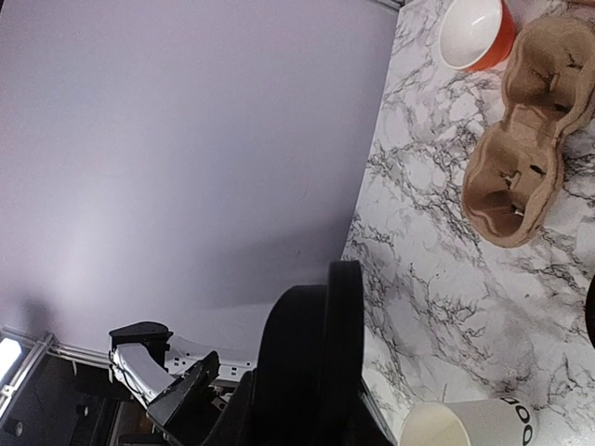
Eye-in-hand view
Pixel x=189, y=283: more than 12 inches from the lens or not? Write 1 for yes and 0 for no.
1
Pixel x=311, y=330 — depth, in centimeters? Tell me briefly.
Pixel x=311, y=330 appears at a camera distance of 7.6 centimeters.
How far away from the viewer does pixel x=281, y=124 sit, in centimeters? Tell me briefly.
The estimated depth of pixel x=281, y=124 from the camera is 64.9 centimeters.
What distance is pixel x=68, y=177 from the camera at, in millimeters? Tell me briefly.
The camera is separated from pixel x=68, y=177 by 590 millimeters.
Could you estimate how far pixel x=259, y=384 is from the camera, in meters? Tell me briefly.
From where the picture was taken, pixel x=259, y=384 is about 0.070 meters away.
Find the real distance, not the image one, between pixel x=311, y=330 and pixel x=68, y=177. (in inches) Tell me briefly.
The distance from pixel x=311, y=330 to pixel x=68, y=177 is 28.5 inches.
